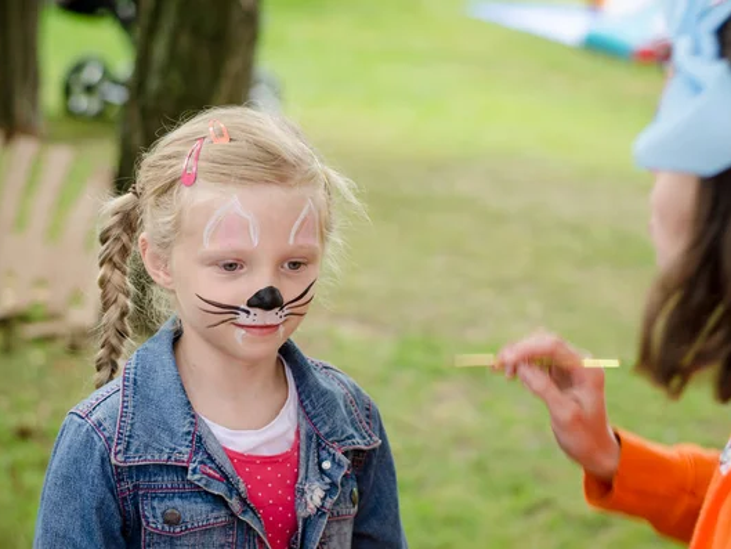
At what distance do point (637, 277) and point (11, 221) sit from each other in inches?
183

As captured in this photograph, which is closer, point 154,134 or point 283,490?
point 283,490

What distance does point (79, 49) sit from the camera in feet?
58.1

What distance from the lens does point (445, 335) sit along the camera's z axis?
21.1 ft

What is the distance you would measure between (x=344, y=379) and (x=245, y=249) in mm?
404

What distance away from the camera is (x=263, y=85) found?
12518 mm

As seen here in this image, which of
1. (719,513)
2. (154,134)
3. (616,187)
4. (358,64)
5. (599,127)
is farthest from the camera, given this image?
(358,64)

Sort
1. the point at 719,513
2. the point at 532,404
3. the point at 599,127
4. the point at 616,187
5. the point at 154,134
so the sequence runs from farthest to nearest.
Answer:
the point at 599,127
the point at 616,187
the point at 532,404
the point at 154,134
the point at 719,513

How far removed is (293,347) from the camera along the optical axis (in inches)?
77.2

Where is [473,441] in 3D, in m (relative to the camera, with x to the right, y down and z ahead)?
(0.52, 0.80, 4.99)

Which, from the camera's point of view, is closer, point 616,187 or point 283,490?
point 283,490

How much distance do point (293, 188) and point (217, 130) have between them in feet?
0.58

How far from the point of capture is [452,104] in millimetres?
16186

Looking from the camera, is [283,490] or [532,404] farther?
[532,404]

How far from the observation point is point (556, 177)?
11605 mm

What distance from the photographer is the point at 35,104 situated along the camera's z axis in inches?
409

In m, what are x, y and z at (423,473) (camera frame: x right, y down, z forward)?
(0.26, 0.88, 4.60)

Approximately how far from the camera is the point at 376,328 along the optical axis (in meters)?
6.46

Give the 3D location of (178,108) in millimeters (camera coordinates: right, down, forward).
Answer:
(-798, -709, 4488)

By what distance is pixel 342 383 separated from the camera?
200cm

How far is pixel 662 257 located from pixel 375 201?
8604mm

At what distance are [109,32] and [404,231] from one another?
493 inches

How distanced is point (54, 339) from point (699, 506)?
4.55m
